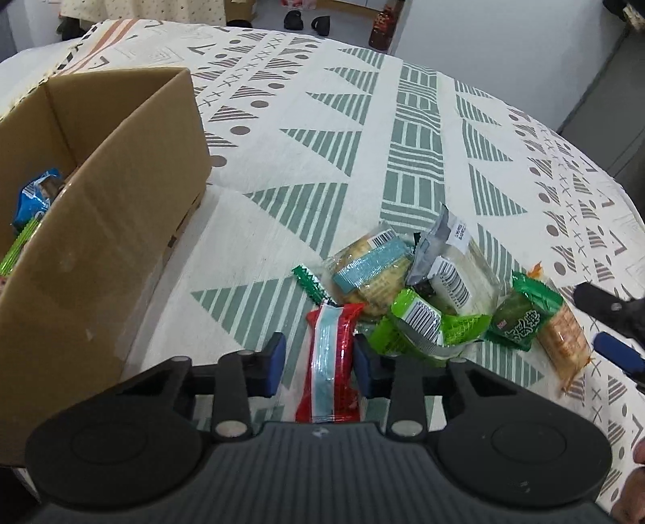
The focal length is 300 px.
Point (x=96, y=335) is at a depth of 3.9 in.
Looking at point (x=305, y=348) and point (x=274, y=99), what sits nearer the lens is point (x=305, y=348).
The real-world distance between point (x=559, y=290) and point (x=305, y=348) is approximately 9.3 in.
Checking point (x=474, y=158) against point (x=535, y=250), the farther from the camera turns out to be point (x=474, y=158).
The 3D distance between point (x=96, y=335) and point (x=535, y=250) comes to 12.8 in.
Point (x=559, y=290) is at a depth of 8.3 in.
